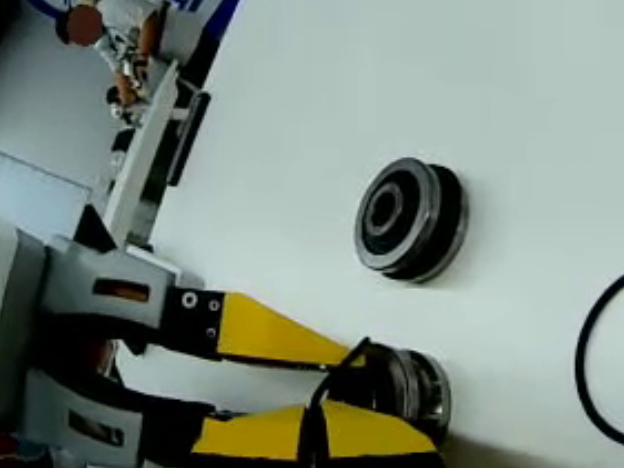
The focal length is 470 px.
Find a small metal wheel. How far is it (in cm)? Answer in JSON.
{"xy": [409, 225], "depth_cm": 14.9}
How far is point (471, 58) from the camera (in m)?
0.18
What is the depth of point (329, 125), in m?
0.28
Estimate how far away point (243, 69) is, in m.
0.57
